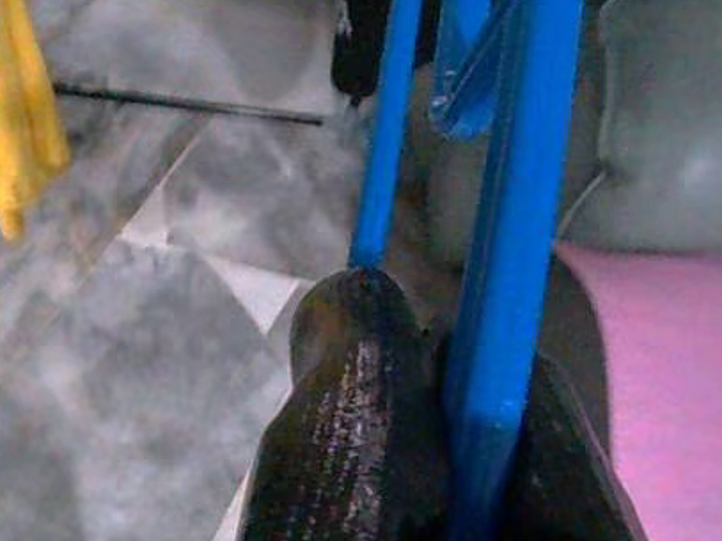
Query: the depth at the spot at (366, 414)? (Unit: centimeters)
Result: 6.1 cm
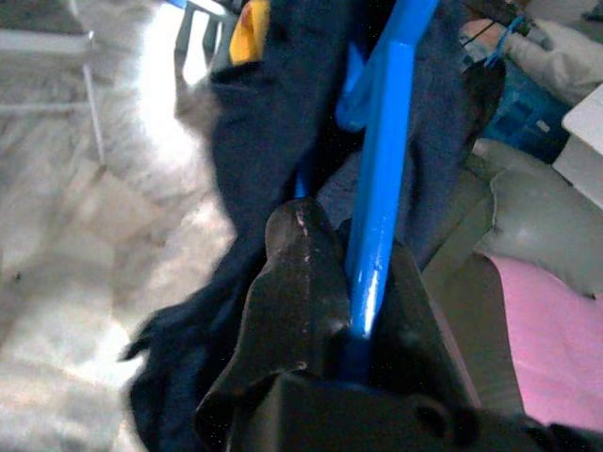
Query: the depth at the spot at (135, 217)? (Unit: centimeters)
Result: 121.9 cm
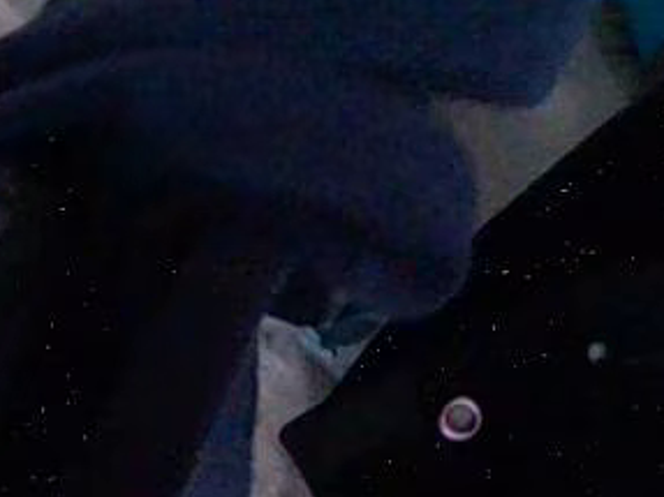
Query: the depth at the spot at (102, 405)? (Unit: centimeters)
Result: 8.0 cm
